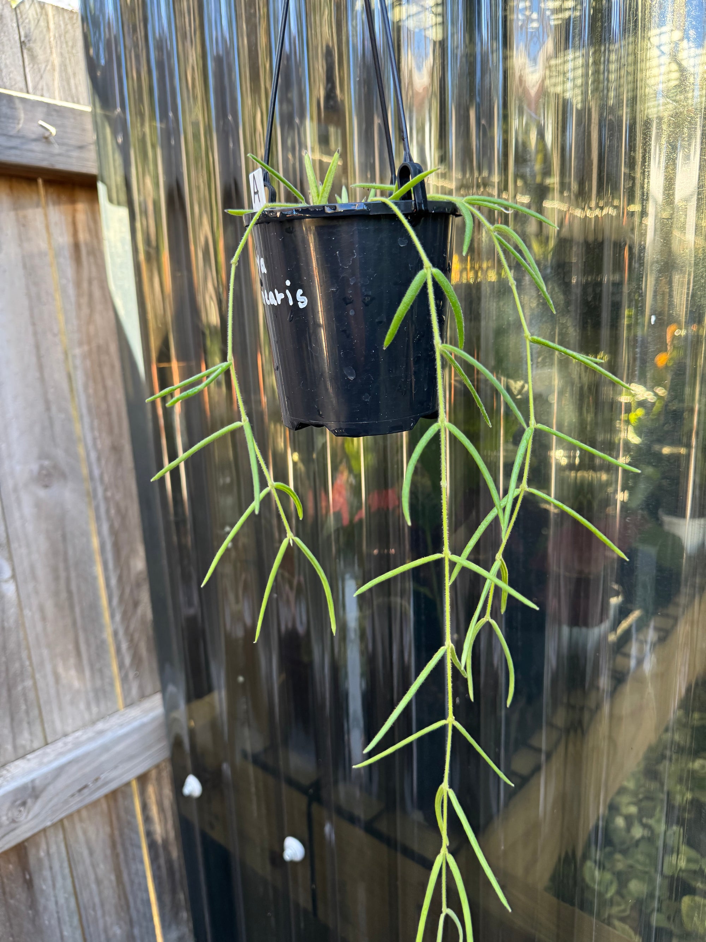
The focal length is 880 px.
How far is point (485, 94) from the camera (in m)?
0.738
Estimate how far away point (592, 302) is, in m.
0.718
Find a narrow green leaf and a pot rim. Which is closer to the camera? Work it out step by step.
Narrow green leaf: at (477, 849), depth ≈ 46.2 cm
Pot rim: at (352, 211), depth ≈ 50.9 cm
Depths: 46.2 < 50.9
Answer: narrow green leaf
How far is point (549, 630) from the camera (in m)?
0.796
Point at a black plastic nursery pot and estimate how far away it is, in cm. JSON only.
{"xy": [351, 314], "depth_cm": 53.7}
